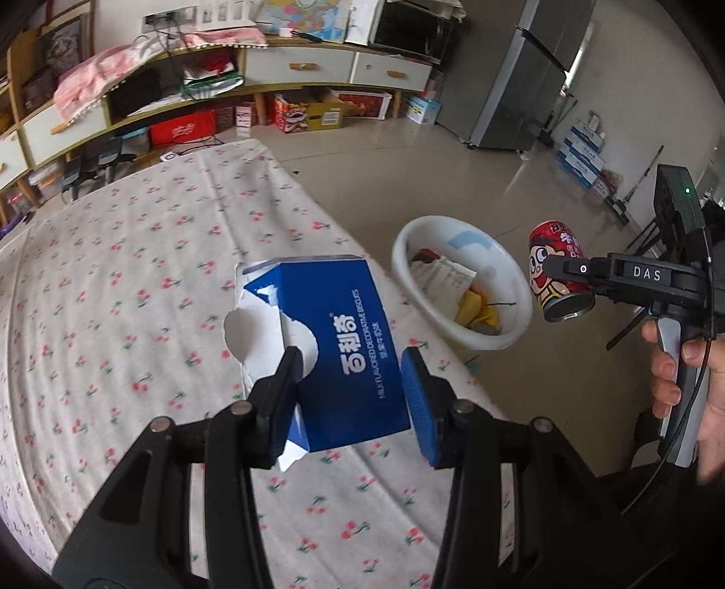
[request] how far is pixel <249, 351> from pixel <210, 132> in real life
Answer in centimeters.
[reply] ~117.2 centimeters
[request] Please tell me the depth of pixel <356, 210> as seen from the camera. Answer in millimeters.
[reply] The depth is 804 millimeters.
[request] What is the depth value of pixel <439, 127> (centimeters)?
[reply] 146.5 centimeters from the camera.
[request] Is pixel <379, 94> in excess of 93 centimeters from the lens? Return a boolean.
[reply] true
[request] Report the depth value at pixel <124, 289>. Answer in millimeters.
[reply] Estimated at 189 millimeters.
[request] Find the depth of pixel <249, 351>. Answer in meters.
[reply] 0.123 meters.
